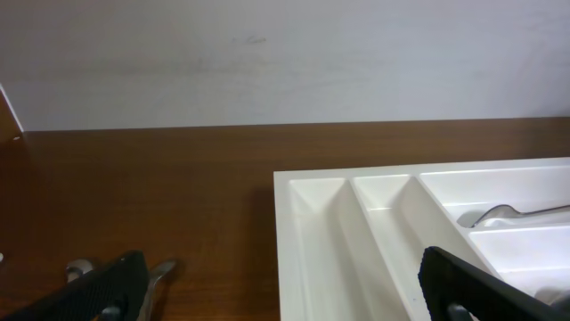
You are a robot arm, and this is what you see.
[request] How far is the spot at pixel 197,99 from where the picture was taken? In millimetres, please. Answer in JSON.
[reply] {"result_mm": 577}
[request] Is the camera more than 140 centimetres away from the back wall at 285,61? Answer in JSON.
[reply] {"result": false}
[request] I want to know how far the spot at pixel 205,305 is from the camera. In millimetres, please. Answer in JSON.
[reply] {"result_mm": 264}
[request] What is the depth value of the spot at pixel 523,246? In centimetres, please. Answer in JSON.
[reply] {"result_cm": 28.3}
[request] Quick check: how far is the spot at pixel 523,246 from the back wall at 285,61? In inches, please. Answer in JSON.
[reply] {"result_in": 17.6}
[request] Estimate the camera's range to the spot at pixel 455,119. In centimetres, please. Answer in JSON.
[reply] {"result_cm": 61.9}
